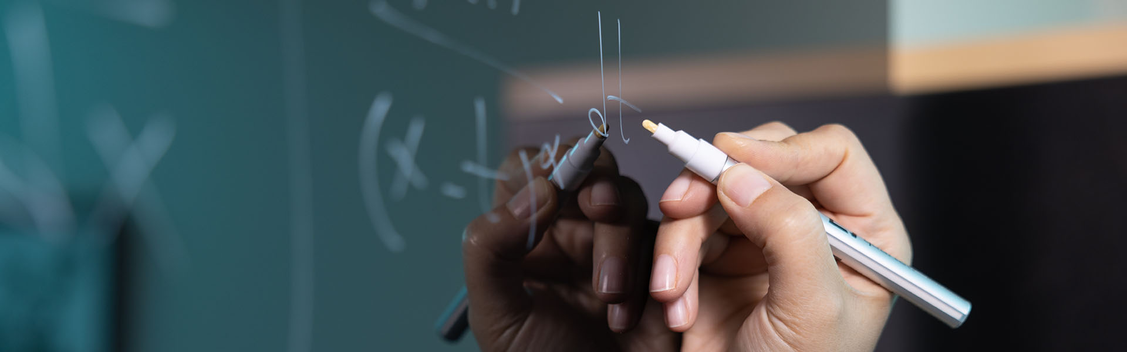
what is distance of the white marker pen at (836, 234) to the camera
24.4 cm.
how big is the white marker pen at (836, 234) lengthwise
Around 13.0 cm long.
